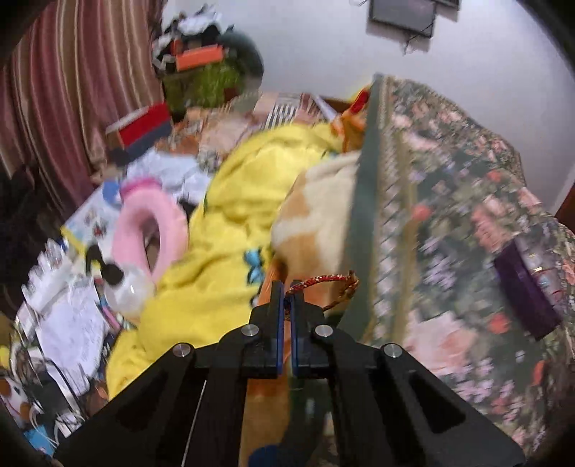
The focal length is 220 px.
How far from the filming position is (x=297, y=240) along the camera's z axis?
0.192 metres

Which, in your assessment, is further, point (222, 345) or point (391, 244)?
point (391, 244)

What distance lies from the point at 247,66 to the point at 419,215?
1574mm

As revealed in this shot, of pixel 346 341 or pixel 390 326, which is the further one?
pixel 390 326

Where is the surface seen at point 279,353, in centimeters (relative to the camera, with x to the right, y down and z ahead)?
(-0.3, 4.4, 7.1)

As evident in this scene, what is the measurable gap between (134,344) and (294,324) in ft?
0.878

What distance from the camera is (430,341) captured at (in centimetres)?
11.9

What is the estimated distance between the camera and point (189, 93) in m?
1.096

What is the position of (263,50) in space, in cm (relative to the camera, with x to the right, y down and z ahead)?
(-17.8, -128.1, 116.1)

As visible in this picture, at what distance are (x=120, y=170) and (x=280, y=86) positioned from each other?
122.9cm

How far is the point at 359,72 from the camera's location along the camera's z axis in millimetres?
1122

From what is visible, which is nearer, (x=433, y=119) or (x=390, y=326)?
(x=390, y=326)

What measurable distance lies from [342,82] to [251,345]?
159.9 centimetres

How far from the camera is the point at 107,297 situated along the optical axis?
0.189 meters

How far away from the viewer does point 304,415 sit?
10.5 centimetres

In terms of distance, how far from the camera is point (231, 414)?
0.041 metres

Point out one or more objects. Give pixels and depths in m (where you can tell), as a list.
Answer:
- red-and-gold bracelet (325, 280)
- yellow blanket (230, 223): 0.274 m

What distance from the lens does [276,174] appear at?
281 mm
